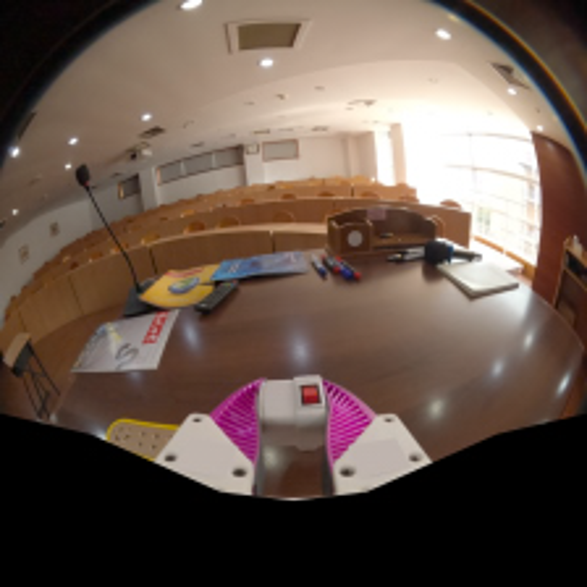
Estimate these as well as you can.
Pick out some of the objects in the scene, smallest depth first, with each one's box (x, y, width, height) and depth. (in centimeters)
white magazine: [71, 309, 107, 63]; 40.3 cm
white notebook: [438, 262, 81, 34]; 47.9 cm
black microphone: [76, 165, 81, 152]; 51.9 cm
black remote control: [194, 280, 44, 34]; 54.1 cm
black microphone: [425, 241, 57, 24]; 60.3 cm
yellow book: [139, 265, 81, 44]; 61.6 cm
blue magazine: [210, 252, 99, 28]; 71.0 cm
wooden desk organizer: [328, 204, 110, 53]; 78.8 cm

